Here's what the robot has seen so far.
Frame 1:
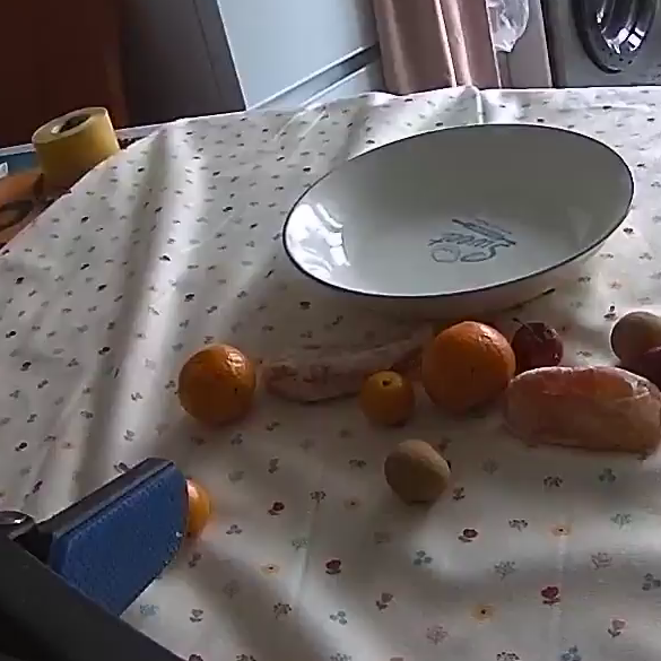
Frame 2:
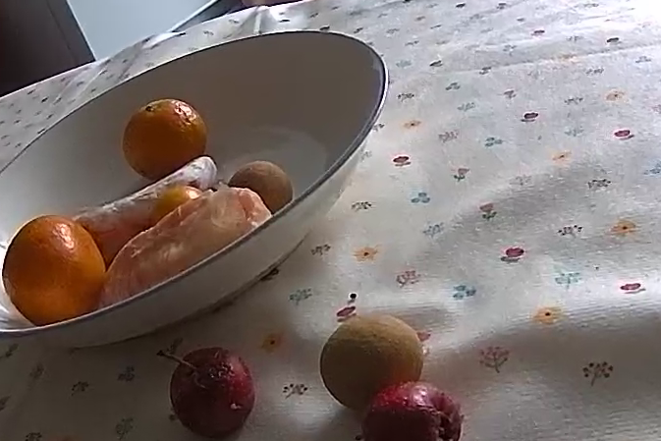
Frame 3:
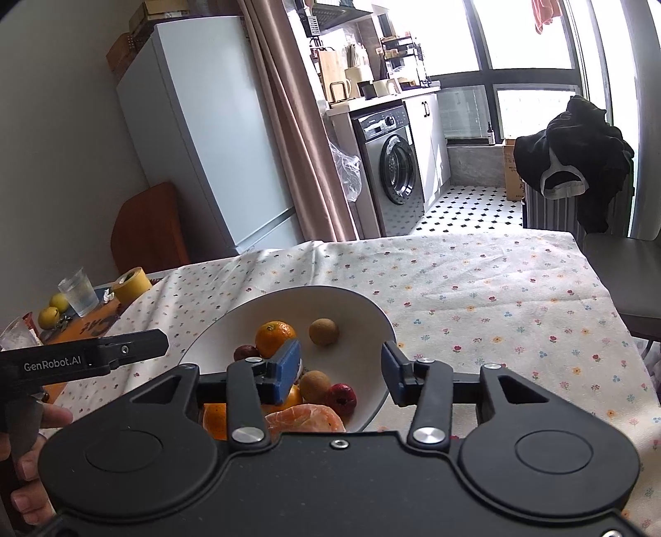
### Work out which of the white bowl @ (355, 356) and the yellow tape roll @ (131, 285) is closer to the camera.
Checking the white bowl @ (355, 356) against the yellow tape roll @ (131, 285), the one with less depth is the white bowl.

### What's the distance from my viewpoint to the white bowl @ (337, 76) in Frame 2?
The scene depth at the white bowl @ (337, 76) in Frame 2 is 11.9 inches.

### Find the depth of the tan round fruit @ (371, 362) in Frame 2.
Looking through the camera, the tan round fruit @ (371, 362) in Frame 2 is about 7.4 inches away.

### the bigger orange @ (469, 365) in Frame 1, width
Edge to edge, the bigger orange @ (469, 365) in Frame 1 spans 1.7 inches.

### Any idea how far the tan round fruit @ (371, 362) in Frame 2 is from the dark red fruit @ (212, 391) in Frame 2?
Between the tan round fruit @ (371, 362) in Frame 2 and the dark red fruit @ (212, 391) in Frame 2, the distance is 1.9 inches.

